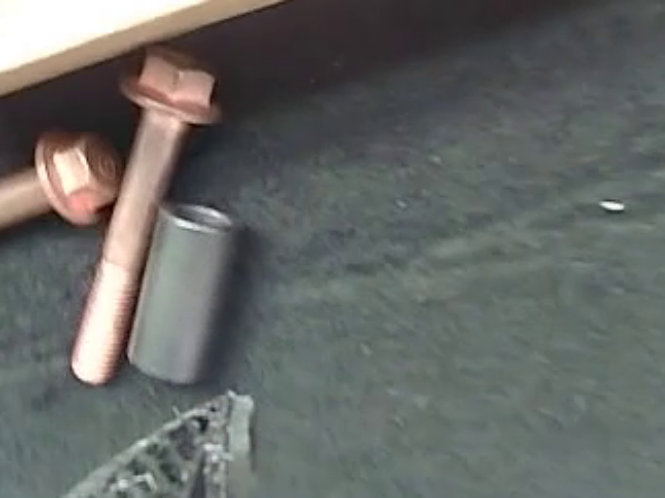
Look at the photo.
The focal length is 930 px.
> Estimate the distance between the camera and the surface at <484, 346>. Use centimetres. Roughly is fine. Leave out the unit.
20
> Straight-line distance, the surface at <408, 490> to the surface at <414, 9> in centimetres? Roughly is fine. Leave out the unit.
10
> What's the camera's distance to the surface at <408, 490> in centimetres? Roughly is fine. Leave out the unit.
21
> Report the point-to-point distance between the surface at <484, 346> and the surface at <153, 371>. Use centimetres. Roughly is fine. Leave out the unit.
7
